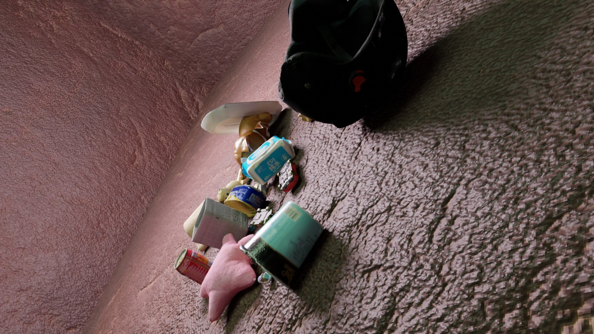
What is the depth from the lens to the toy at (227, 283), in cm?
98.6
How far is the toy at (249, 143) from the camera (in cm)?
133.6
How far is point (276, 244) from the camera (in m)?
0.753
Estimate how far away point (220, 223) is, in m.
1.092
